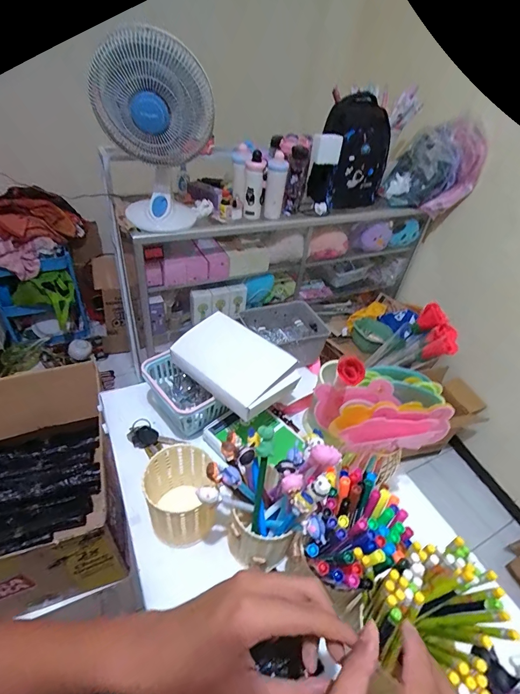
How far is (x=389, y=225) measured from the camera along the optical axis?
1674 millimetres

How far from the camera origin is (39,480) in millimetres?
815

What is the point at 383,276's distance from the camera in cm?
199.0

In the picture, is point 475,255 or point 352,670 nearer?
point 352,670

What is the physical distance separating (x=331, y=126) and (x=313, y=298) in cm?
74.0

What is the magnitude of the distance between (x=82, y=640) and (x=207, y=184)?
152.9 centimetres

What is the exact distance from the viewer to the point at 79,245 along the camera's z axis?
200.4cm

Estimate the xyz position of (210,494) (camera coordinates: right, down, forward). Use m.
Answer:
(-0.047, 0.139, 0.337)

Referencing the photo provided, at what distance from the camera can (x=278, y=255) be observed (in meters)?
1.564

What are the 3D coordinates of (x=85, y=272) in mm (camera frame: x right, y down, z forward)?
(-978, -415, 2000)

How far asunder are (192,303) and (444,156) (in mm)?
1287

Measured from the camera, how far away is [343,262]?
1.874 metres

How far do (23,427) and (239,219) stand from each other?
99.2 cm

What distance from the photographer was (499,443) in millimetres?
1777

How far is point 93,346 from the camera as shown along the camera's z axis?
6.727ft

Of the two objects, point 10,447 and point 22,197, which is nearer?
point 10,447

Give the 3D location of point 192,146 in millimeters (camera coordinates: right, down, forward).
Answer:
(-233, -695, 1242)

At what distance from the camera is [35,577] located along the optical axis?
599 mm

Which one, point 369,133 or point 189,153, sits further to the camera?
point 369,133

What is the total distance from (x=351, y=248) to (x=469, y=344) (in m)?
0.845

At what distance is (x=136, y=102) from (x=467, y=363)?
193.7cm

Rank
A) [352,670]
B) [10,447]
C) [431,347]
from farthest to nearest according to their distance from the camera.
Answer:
1. [10,447]
2. [431,347]
3. [352,670]

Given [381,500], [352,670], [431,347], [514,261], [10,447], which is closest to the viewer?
[352,670]
